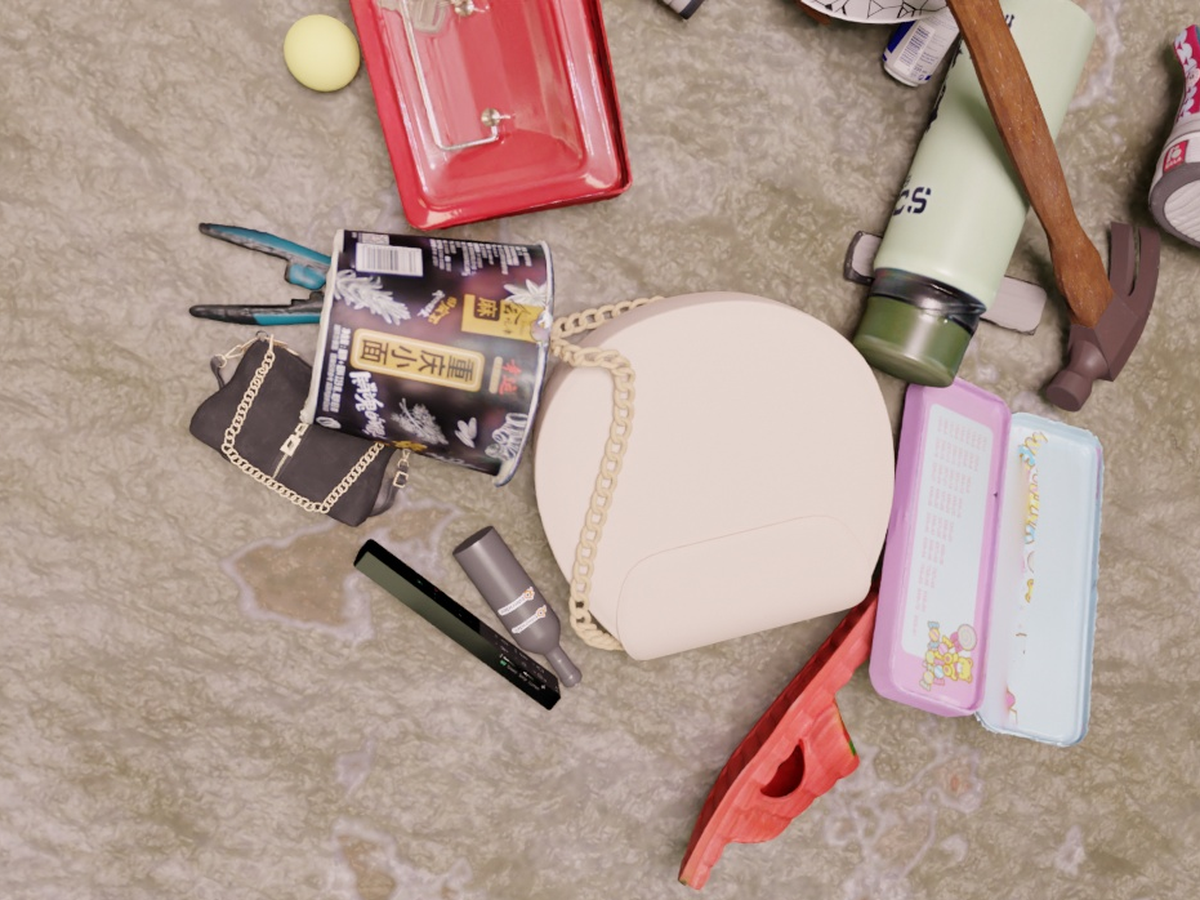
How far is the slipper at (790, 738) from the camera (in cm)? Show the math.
Opposite edges: (870, 648), (678, 881)
True span across the line of sight ≈ 19.0 cm
Span in the image = √((870 − 678)² + (881 − 648)²) = 302 px
Focal length ≈ 1180 px
Distance from the camera = focal length × true span ÷ span in the image = 1180 × 19.0 ÷ 302 = 74.2 cm
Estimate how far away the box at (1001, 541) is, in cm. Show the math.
Opposite edges: (989, 392), (952, 716)
True span across the line of sight ≈ 20.3 cm
Span in the image = √((989 − 952)² + (716 − 392)²) = 326 px
Distance from the camera = focal length × true span ÷ span in the image = 1180 × 20.3 ÷ 326 = 73.5 cm
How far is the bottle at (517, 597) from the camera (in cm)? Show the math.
Opposite edges: (470, 536), (575, 685)
True span across the line of sight ≈ 11.3 cm
Span in the image = √((575 − 470)² + (685 − 536)²) = 182 px
Distance from the camera = focal length × true span ÷ span in the image = 1180 × 11.3 ÷ 182 = 73.3 cm
